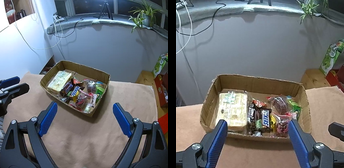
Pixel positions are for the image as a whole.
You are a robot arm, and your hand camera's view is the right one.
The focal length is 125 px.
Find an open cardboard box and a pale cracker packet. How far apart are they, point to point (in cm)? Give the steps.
Open cardboard box: at (307, 109), depth ~ 30.4 cm
Pale cracker packet: at (232, 111), depth ~ 30.1 cm
Difference in the image plane ~ 19.2 cm
Depth difference = 30.4 - 30.1 = 0.3 cm
Distance = sqrt(difference in the image plane**2 + depth difference**2) = sqrt(19.2**2 + 0.3**2) = 19.2 cm
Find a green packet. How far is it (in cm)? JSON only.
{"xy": [296, 109], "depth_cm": 33.5}
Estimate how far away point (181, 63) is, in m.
0.64
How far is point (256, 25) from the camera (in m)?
0.59
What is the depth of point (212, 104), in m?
0.33
